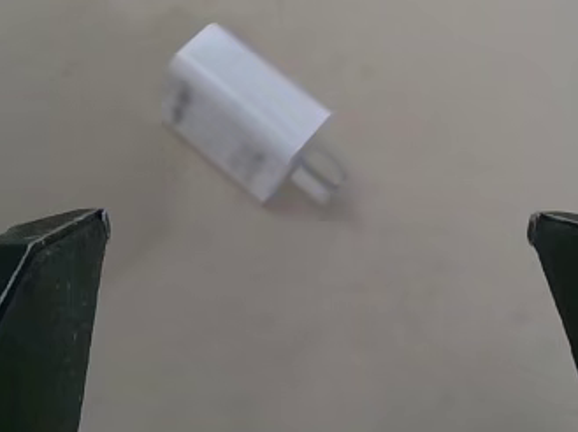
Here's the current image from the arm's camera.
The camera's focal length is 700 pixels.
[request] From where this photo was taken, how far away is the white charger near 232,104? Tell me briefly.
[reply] The white charger near 232,104 appears at a camera distance of 8.0 in.
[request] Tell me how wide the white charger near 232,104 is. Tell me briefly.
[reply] The estimated width of the white charger near 232,104 is 1.4 in.
